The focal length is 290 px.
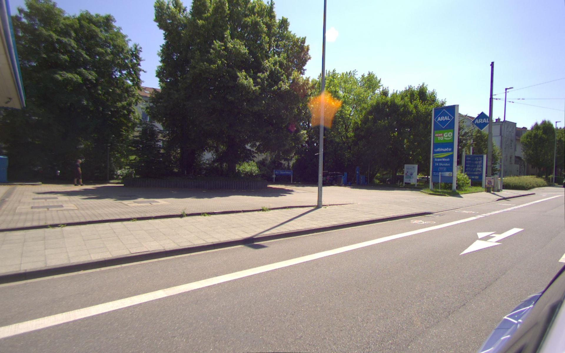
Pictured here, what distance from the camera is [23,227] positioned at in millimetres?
6173

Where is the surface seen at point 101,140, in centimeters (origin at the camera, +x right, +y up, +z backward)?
(-1664, 296, -2741)

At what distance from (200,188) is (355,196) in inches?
452

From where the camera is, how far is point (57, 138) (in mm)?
24709

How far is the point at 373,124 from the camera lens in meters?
30.7

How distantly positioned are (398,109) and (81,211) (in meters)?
30.0

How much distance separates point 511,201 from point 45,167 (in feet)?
115

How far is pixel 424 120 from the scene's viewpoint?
29.6 m

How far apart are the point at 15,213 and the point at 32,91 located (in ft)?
60.7

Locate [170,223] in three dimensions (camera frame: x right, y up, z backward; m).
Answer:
(-2.79, -1.26, -7.55)

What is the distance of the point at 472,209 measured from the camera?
14215 millimetres

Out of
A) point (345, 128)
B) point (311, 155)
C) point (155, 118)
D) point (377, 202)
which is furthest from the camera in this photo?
point (345, 128)

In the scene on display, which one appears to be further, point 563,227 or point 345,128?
point 345,128

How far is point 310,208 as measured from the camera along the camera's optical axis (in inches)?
440

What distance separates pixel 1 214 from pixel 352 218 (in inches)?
419

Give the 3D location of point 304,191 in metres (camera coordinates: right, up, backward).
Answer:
(1.96, -1.32, -21.98)

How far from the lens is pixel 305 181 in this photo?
1533 inches

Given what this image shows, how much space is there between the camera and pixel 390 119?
1184 inches

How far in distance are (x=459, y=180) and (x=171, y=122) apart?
80.1 feet

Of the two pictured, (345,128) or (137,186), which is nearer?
(137,186)

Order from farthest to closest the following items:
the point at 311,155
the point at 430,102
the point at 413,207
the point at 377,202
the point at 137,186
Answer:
the point at 311,155 > the point at 430,102 > the point at 137,186 > the point at 377,202 > the point at 413,207

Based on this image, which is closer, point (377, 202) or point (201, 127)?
point (377, 202)

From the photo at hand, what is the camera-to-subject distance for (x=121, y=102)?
26.0 metres
